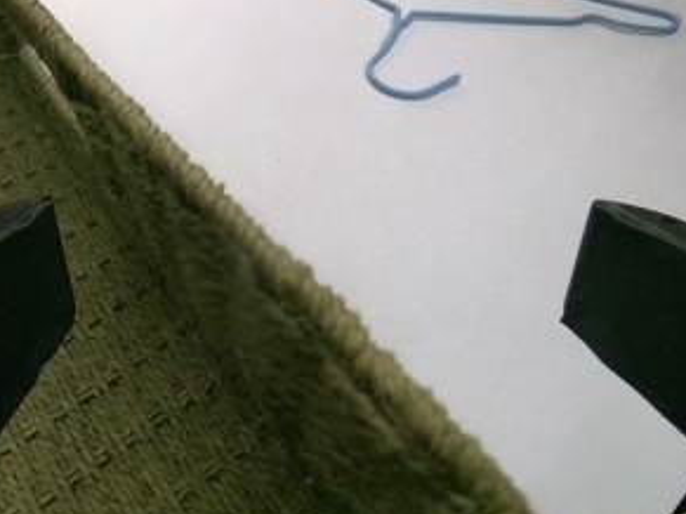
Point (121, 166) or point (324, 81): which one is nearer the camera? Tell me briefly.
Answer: It looks like point (121, 166) is nearer.
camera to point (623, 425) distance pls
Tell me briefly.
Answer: About 21.8 centimetres.
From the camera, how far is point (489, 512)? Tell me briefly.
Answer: That's 7.3 centimetres.
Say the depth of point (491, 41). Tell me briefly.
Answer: Point (491, 41) sits about 38.3 centimetres away.
